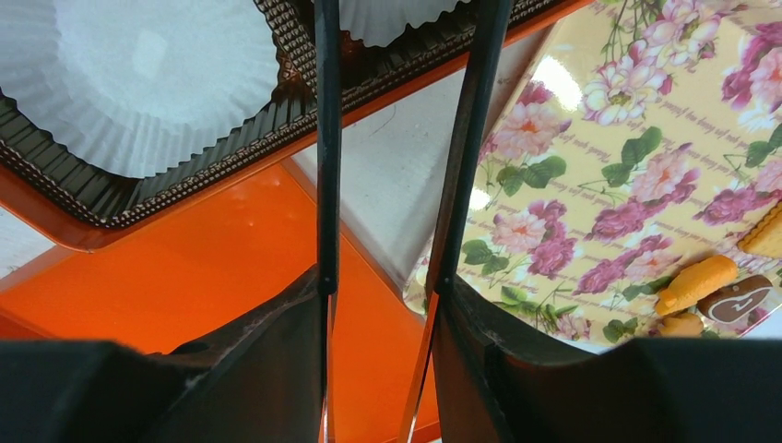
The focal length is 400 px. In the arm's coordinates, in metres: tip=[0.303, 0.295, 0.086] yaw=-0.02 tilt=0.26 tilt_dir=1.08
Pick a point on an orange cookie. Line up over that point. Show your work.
Orange cookie: at (709, 274)
Going straight down, the gripper lands at: (365, 173)
Gap right in the picture ≈ 0.222 m
Gap up in the picture ≈ -0.080 m
Picture right, in the arm's axes = (cos(yaw), sin(yaw)) = (cos(-0.02), sin(-0.02)) = (1.000, -0.020)
Picture up, in the arm's axes = (-sin(yaw), cos(yaw)) = (0.020, 1.000)
Move = gap right · picture right + gap up · picture up = 0.222 · (1.000, -0.020) + (-0.080) · (0.020, 1.000) = (0.220, -0.084) m
Target = tip + move = (0.303, 0.295) + (0.220, -0.084) = (0.523, 0.211) m
Distance to move = √(0.220² + (-0.084)²) = 0.235 m
Already lined up (within 0.02 m)? 0.235 ≥ 0.02, so no
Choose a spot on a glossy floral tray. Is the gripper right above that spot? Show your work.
Glossy floral tray: at (628, 179)
Going straight down, the gripper lands at: (365, 173)
Gap right in the picture ≈ 0.146 m
Gap up in the picture ≈ -0.011 m
Picture right, in the arm's axes = (cos(yaw), sin(yaw)) = (cos(-0.02), sin(-0.02)) = (1.000, -0.020)
Picture up, in the arm's axes = (-sin(yaw), cos(yaw)) = (0.020, 1.000)
Move = gap right · picture right + gap up · picture up = 0.146 · (1.000, -0.020) + (-0.011) · (0.020, 1.000) = (0.146, -0.014) m
Target = tip + move = (0.303, 0.295) + (0.146, -0.014) = (0.449, 0.281) m
Distance to move = √(0.146² + (-0.014)²) = 0.147 m
Lined up (within 0.02 m)? 0.147 ≥ 0.02, so no
